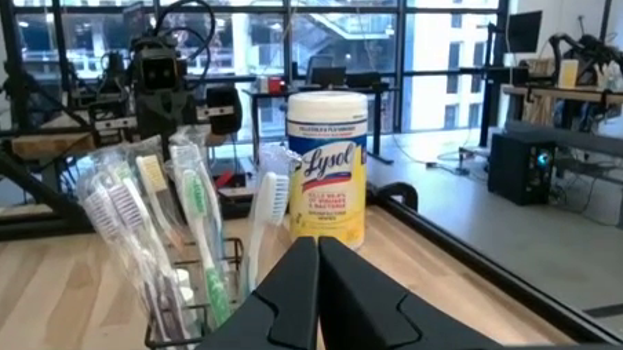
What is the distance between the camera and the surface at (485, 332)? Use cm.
The depth is 43.5 centimeters.
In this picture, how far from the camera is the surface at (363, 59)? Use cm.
The camera is 502.8 centimeters from the surface at (363, 59).
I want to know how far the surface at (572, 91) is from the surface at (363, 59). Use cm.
Approximately 230.3 centimeters.
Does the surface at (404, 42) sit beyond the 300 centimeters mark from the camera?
Yes.
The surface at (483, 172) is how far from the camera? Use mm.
The surface at (483, 172) sits about 4062 millimeters away.
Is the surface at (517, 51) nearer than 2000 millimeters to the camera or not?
No.
